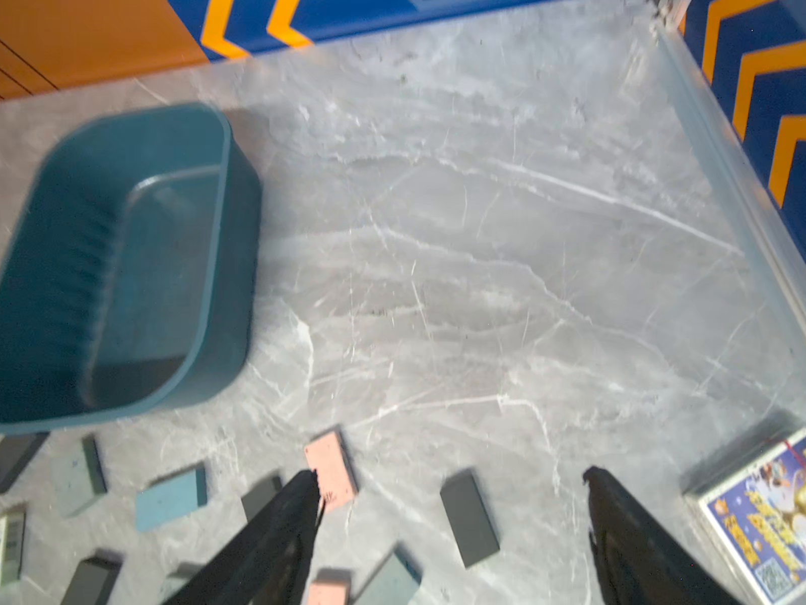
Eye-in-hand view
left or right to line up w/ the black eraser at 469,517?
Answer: right
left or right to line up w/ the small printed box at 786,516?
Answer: right
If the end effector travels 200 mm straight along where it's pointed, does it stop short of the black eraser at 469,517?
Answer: no
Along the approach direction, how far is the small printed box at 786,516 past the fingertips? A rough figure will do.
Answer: approximately 0.07 m
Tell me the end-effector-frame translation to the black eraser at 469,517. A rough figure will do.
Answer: 0.01 m right, then 0.14 m down, then 0.08 m forward
